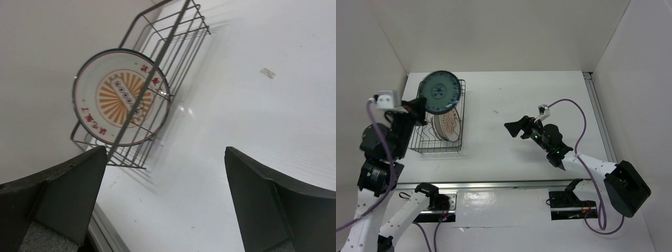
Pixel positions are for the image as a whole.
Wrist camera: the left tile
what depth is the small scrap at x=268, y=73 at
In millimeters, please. 340 mm
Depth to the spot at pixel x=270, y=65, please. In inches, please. 13.5 in
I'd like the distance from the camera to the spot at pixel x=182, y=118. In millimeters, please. 438 mm
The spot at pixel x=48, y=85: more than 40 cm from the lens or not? yes
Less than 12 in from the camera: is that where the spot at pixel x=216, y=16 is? no
